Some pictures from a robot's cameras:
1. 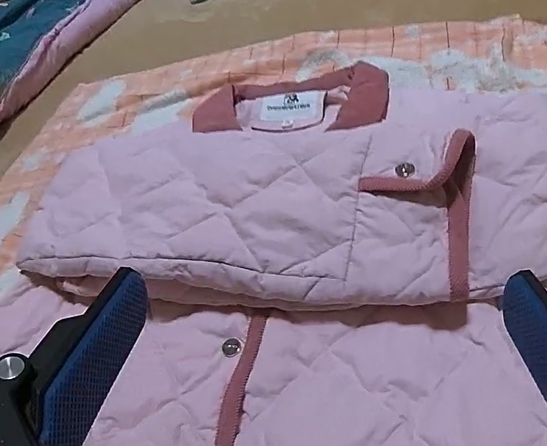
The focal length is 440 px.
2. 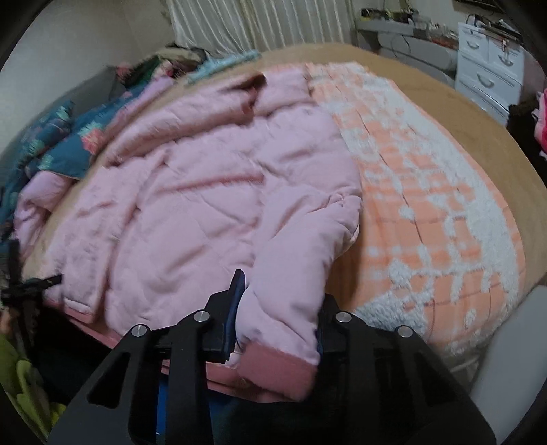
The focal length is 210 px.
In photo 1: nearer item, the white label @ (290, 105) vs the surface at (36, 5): The white label @ (290, 105)
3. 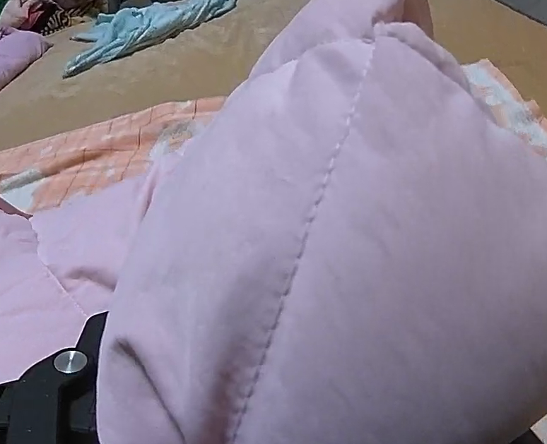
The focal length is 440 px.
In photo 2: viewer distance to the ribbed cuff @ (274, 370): 65 millimetres
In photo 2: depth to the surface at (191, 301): 137 millimetres
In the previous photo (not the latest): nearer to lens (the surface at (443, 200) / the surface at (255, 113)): The surface at (443, 200)
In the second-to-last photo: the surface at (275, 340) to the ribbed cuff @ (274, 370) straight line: 12 millimetres
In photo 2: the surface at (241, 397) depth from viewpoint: 99 millimetres
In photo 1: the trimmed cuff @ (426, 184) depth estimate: 294 millimetres
